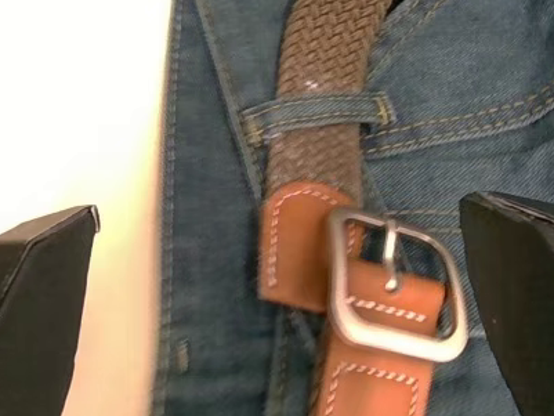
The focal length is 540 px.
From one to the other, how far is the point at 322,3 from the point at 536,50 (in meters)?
0.08

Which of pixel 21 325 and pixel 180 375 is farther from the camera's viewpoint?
pixel 180 375

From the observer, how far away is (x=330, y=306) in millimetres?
127

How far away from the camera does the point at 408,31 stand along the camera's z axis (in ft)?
0.62

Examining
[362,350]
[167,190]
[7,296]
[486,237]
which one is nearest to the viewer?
[7,296]

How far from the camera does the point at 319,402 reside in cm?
12.8

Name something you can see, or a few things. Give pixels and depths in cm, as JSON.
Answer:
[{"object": "buckle", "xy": [397, 289], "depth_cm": 13.3}]

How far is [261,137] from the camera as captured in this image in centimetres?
15.8

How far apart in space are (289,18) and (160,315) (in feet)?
0.33

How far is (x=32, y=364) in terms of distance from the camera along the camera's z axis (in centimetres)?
7.2

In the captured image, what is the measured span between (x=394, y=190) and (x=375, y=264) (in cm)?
3.9

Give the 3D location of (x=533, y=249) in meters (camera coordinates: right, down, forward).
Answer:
(0.035, 0.006, 0.075)

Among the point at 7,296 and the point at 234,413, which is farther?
the point at 234,413

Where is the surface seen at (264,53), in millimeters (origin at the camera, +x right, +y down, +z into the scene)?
(-4, -50, 173)

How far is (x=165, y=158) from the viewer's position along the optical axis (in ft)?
0.53

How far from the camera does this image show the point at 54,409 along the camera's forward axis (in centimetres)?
8.0

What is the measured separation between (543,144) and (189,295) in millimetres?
125

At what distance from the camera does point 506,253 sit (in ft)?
0.28
